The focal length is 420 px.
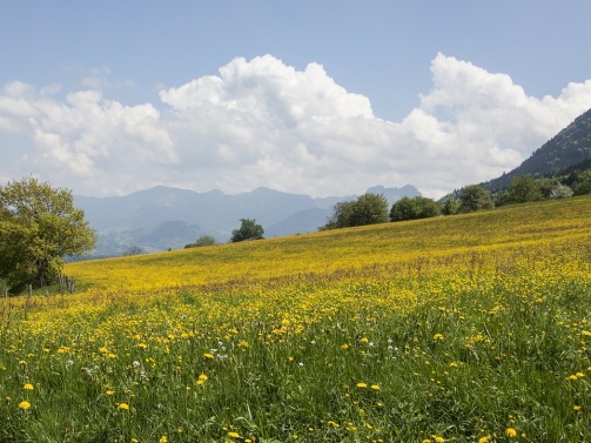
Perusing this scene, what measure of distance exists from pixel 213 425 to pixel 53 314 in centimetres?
1206

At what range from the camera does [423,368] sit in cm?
481

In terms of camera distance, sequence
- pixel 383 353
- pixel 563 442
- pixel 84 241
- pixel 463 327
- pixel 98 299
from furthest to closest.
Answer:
pixel 84 241, pixel 98 299, pixel 463 327, pixel 383 353, pixel 563 442

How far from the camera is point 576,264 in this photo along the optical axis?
46.5 feet

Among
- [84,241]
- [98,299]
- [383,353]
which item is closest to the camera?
[383,353]

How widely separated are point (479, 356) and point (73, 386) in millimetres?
4894

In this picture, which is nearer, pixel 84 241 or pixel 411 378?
pixel 411 378

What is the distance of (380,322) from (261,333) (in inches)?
79.1

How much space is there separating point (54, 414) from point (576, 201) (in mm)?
69381

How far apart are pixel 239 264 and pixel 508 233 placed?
25.5 m

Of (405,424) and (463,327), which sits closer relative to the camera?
(405,424)

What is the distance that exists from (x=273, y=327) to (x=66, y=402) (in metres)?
3.06

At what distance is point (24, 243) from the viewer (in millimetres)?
34943

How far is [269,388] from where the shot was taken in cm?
454

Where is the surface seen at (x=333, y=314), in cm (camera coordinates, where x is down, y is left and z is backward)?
(175, -69, -802)

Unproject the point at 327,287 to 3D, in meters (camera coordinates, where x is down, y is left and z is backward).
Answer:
(2.40, -1.12, -15.44)

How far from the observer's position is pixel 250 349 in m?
5.34

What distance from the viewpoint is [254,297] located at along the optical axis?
14.1m

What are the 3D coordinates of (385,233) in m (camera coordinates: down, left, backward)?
(1.59, -11.89, -57.34)

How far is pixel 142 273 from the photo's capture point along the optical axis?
40.6 meters

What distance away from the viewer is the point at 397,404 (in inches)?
161

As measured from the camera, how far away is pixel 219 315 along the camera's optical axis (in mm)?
9368

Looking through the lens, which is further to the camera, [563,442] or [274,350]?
[274,350]
